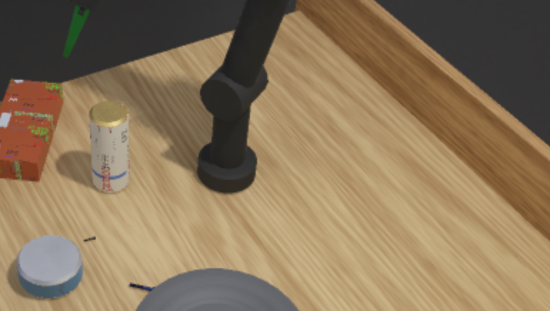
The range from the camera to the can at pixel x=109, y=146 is 1.21m.
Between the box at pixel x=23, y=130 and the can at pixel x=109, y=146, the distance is 0.17m.
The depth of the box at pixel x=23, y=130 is 1.30m.
